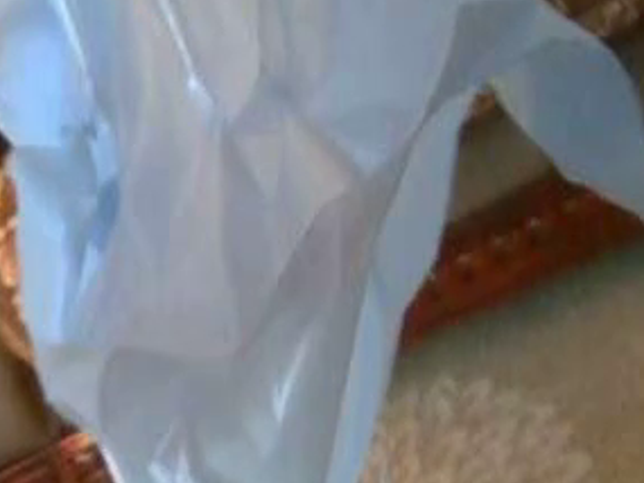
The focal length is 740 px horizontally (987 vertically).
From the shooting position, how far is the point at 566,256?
87.3 cm

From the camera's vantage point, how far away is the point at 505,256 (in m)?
0.874

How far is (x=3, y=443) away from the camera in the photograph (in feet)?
3.245

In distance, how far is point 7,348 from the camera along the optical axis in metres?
0.934

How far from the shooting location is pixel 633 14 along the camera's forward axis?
0.733m

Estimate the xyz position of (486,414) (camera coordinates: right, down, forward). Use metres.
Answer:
(0.184, 0.151, 0.884)

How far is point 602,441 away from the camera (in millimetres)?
781

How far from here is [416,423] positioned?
0.925 metres

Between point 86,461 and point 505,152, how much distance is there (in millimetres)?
611

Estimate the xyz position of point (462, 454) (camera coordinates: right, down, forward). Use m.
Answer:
(0.152, 0.181, 0.853)

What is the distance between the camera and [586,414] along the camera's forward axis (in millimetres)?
817

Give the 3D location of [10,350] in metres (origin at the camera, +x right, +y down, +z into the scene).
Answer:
(-0.424, 0.109, 0.937)

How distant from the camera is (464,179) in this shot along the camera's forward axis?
0.865m
